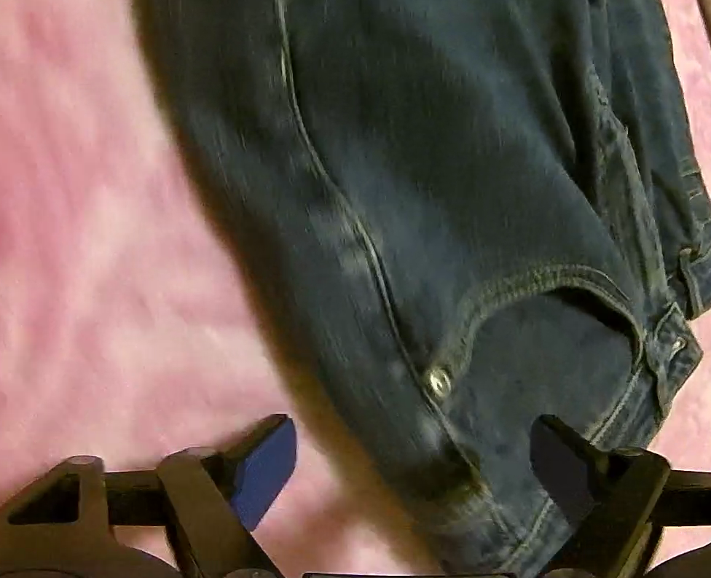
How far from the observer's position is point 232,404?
0.14 m

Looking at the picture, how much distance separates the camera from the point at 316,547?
0.15 metres

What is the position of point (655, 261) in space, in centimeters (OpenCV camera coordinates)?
(16.4, -1.5, 26.6)

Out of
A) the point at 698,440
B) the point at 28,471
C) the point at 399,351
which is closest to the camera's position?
the point at 28,471

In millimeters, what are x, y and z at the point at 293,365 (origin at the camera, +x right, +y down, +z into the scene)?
(-18, 22, 157)

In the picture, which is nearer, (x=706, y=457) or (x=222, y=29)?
(x=222, y=29)

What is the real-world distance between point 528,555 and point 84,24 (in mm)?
211

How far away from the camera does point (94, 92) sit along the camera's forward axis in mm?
129

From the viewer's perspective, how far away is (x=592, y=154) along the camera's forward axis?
239 mm

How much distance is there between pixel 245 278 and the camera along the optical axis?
0.15 metres

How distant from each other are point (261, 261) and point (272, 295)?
0.40 inches

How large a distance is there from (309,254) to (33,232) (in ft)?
0.24

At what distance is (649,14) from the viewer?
32.2 centimetres

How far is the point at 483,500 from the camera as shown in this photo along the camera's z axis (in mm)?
156

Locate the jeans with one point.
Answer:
[411,119]

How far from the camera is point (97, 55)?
0.13 meters

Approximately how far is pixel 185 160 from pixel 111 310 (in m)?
0.05
